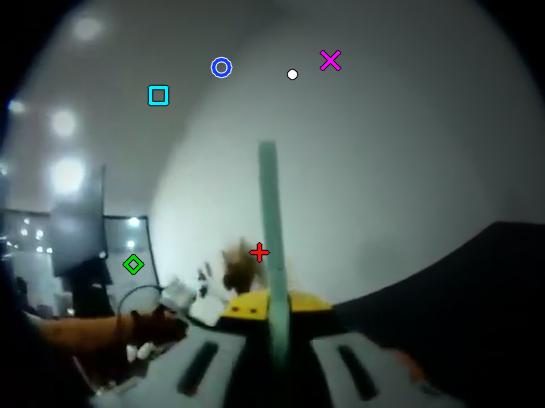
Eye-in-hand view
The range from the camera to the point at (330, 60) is 56cm.
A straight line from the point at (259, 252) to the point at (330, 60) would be 91cm long.
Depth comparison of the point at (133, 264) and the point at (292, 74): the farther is the point at (133, 264).
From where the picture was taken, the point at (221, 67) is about 107cm away.
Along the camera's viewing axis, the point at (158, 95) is 99cm out.
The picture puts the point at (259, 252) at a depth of 76cm.
